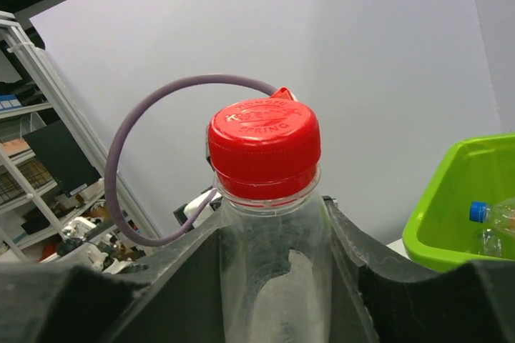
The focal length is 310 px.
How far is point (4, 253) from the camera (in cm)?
232.1
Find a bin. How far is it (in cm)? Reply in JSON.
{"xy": [499, 167], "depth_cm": 51.8}
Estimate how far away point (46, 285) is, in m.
0.035
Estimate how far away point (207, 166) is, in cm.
81.2
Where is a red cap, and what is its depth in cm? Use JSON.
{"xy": [264, 130], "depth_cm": 9.1}
